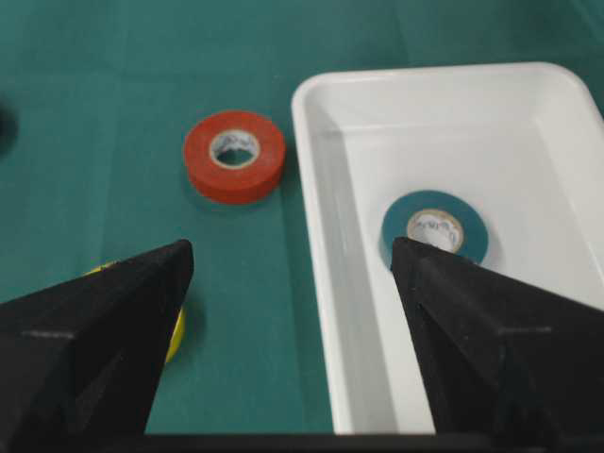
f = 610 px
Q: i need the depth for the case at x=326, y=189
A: 43.1 centimeters.
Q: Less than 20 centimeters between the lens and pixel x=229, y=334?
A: No.
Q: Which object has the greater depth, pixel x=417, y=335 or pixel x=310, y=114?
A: Pixel x=310, y=114.
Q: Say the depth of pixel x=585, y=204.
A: 42.3 centimeters.
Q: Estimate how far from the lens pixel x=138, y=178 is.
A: 46.2 centimeters.
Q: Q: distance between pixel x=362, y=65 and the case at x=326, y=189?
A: 13.8 centimeters.
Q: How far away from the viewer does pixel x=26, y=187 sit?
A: 45.6 centimeters.
